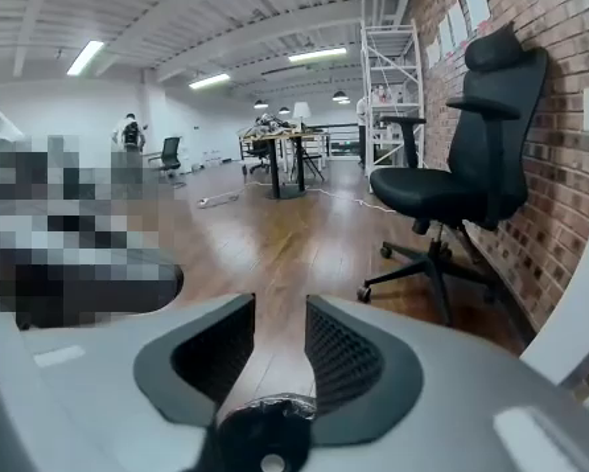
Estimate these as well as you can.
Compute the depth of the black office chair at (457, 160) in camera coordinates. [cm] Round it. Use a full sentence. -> Seen from the camera, the black office chair at (457, 160) lies at a depth of 73 centimetres.
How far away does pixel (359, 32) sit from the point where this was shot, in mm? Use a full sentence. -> From where the picture was taken, pixel (359, 32) is about 2563 millimetres away.
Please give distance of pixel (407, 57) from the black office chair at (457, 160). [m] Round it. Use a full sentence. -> The 3D distance between pixel (407, 57) and the black office chair at (457, 160) comes to 2.21 metres.
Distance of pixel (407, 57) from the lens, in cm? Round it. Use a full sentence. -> The camera sees pixel (407, 57) at a depth of 170 centimetres.
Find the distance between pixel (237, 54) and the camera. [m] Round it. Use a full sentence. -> Measured from the camera, pixel (237, 54) is 3.01 metres away.
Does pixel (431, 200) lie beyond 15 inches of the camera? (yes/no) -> Yes
